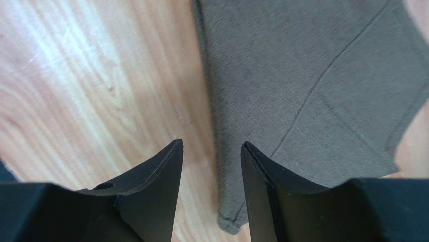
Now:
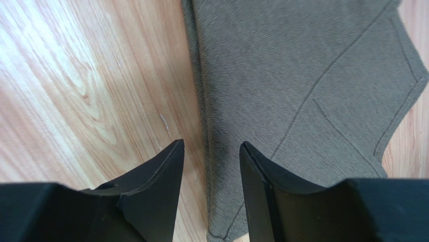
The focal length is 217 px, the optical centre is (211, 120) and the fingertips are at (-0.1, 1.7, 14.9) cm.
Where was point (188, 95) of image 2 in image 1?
[199, 87]
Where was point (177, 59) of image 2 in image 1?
[189, 56]
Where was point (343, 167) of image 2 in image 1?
[351, 159]
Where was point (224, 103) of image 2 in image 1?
[230, 93]
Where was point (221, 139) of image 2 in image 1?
[228, 125]
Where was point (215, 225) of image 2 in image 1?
[224, 207]
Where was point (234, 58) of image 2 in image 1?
[238, 53]
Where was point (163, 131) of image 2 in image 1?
[176, 120]
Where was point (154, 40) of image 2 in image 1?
[169, 40]
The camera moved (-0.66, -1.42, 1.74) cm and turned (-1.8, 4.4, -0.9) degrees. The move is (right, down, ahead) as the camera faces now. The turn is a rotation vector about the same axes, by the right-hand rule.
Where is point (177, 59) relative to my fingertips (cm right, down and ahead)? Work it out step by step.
Same point in image 1: (189, 56)
Lens distortion: small
Without the rotation = (189, 56) rotated by (1.8, -4.4, 0.9) degrees = (173, 47)
Shift in y = 47 − 59 = -12 px
Pixels from centre = 47 − 120 = -73 px
Depth = (focal length × move down − pixels from centre × move ahead) / shift = (217 × (-1.42) − (-73) × 1.74) / (-12) = (-308.14 − (-127.02)) / (-12) = -181.12 / (-12) = 15.1 cm
Right of the camera = (x − centre x) × depth / focal length = (177 − 211) × 15.1 / 217 = -2.4 cm
Down from the camera = (y − centre y) × depth / focal length = (59 − 120) × 15.1 / 217 = -4.2 cm
From the fingertips = (right, down, depth) − fingertips = (-2.4, -4.2, 15.1) − (-0.1, 1.7, 14.9) = (-2.3, -5.9, 0.2) cm
Between the fingers? no
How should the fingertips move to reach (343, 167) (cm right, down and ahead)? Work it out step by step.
Same point in image 1: (351, 159)
Lens distortion: small, but there's too little parallax to triangulate reliably
Depth ≈ 25.3 cm
Right of the camera = (x − centre x) × depth / focal length = (343 − 211) × 25.3 / 217 = 15.4 cm
Down from the camera = (y − centre y) × depth / focal length = (167 − 120) × 25.3 / 217 = 5.5 cm
From the fingertips = (right, down, depth) − fingertips = (15.4, 5.5, 25.3) − (-0.1, 1.7, 14.9) = (15.5, 3.8, 10.4) cm
Between the fingers? no
